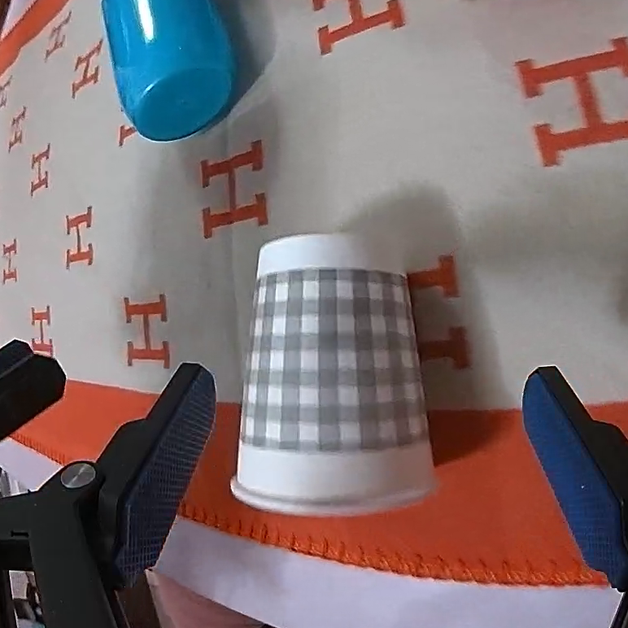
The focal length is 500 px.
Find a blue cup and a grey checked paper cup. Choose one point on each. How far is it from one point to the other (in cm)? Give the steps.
Blue cup: at (167, 41), depth: about 21.6 cm
Grey checked paper cup: at (335, 419), depth: about 14.2 cm
Difference across the image: about 17.7 cm
Depth difference = 21.6 - 14.2 = 7.4 cm
Straight-line distance = sqrt(difference across the image^2 + depth difference^2) = sqrt(17.7^2 + 7.4^2) = 19.2 cm
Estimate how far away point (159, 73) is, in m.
0.21
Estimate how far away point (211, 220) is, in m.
0.26
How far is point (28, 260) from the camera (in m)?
0.39
